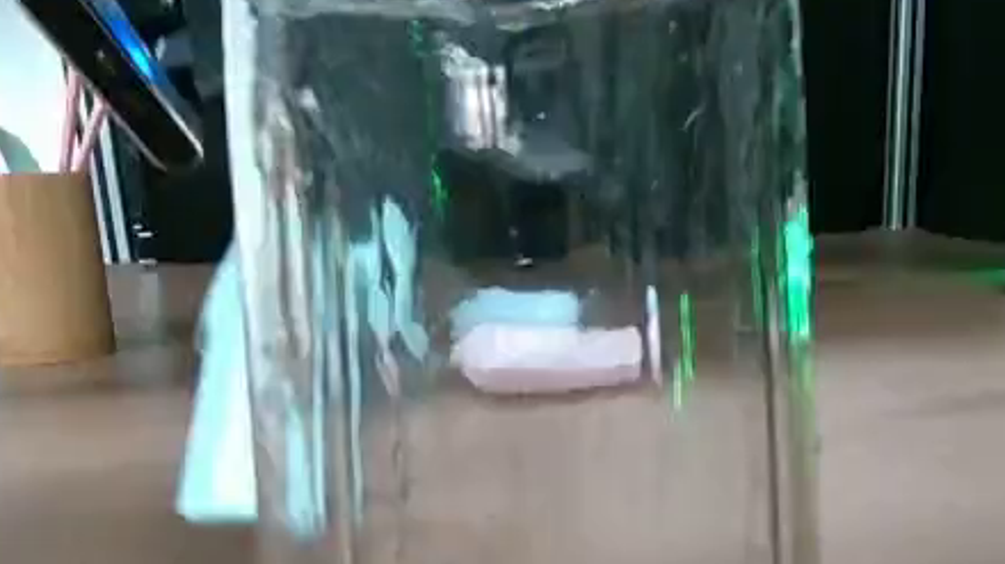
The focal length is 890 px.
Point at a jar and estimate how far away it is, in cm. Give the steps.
Location: (526, 243)
Endpoints: (252, 377), (809, 359)
Apparent size = √((809 - 252)² + (377 - 359)²) = 557 px
True size ≈ 7.6 cm
Distance = focal length · true size / apparent size = 890 · 7.6 / 557 = 12.1 cm
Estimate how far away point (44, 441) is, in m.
0.444
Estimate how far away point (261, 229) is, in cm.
11.2
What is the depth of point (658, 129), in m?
0.113
